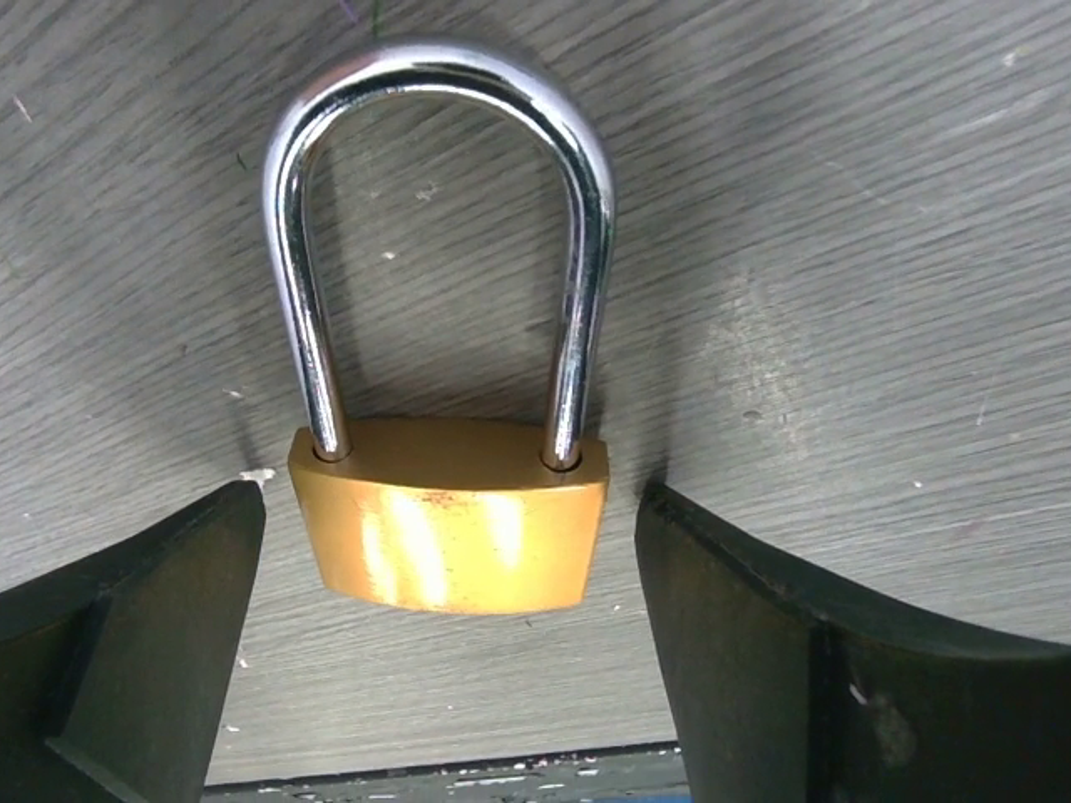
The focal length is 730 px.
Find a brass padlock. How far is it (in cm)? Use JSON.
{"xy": [449, 509], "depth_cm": 12.7}
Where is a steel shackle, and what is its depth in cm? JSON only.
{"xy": [449, 67], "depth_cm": 8.3}
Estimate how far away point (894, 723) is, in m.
0.062
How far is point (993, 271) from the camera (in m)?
0.102
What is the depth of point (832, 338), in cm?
11.4
